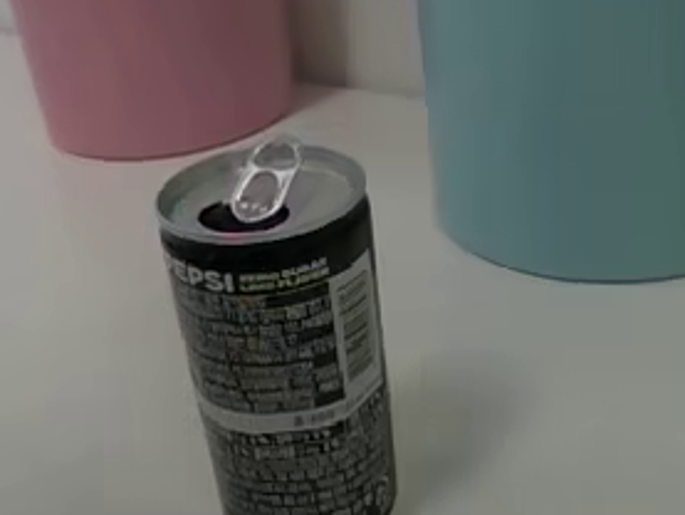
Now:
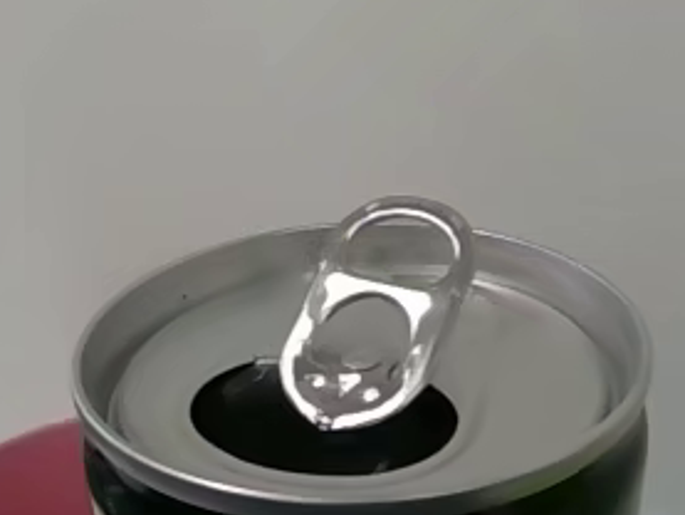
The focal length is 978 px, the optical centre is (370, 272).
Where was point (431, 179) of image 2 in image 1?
out of view
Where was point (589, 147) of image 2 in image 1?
out of view
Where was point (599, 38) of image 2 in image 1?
out of view
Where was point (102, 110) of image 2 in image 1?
out of view
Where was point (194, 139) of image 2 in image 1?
out of view
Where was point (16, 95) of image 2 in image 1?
out of view
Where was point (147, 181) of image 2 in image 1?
out of view
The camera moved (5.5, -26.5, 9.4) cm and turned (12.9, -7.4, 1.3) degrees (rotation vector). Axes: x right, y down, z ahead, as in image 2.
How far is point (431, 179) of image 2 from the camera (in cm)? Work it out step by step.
In image 1: out of view, so can't triangulate
Estimated depth ≈ 35.6 cm
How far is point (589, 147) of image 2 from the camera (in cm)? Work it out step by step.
In image 1: out of view, so can't triangulate
Estimated depth ≈ 31.0 cm
